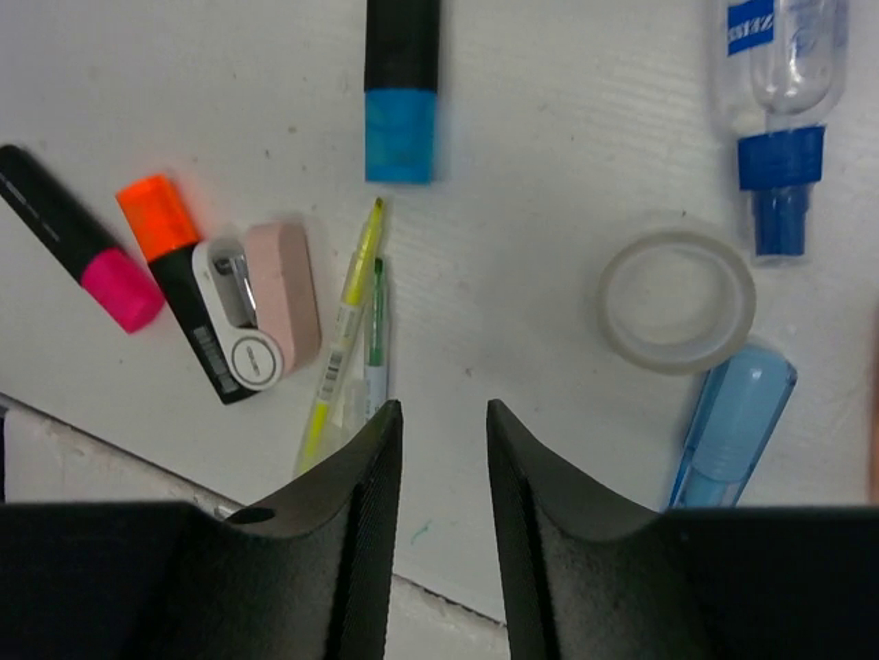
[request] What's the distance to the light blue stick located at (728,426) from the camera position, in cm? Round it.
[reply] 19
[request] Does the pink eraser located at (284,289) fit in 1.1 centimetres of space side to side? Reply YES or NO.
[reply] NO
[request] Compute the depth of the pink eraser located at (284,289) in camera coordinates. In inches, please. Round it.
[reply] 8
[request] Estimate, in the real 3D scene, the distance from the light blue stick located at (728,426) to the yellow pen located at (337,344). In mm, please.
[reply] 154
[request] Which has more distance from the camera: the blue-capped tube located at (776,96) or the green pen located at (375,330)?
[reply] green pen
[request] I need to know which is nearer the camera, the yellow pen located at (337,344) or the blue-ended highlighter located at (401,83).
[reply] blue-ended highlighter
